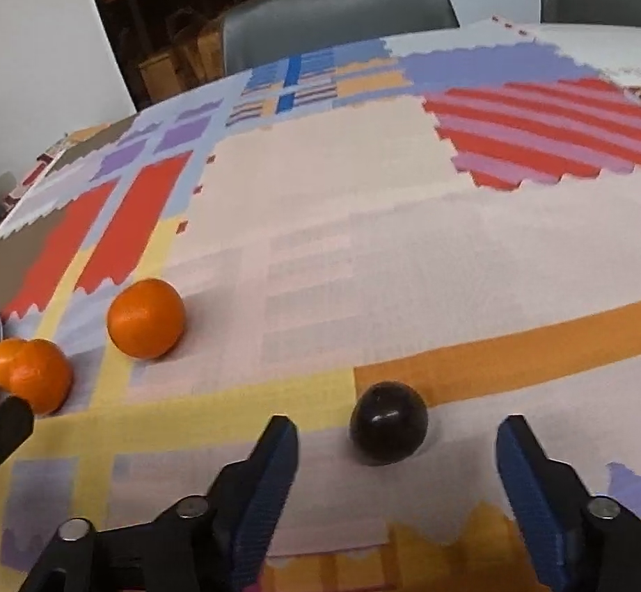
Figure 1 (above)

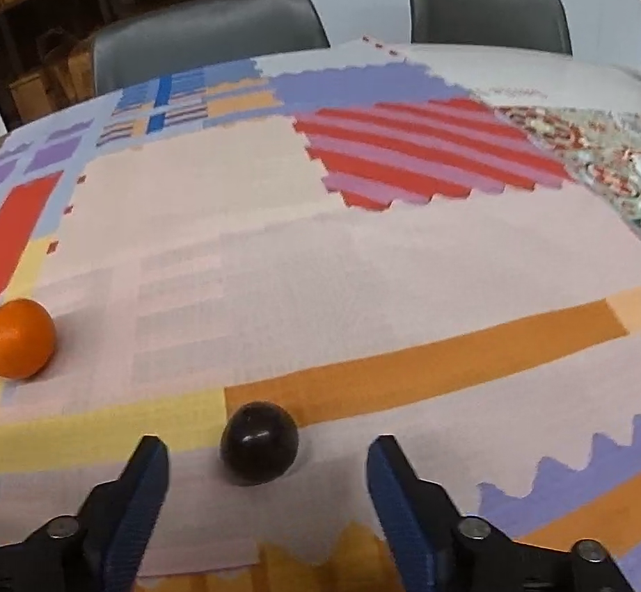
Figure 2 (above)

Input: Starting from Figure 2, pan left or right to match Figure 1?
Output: left
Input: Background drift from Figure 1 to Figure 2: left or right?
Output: left
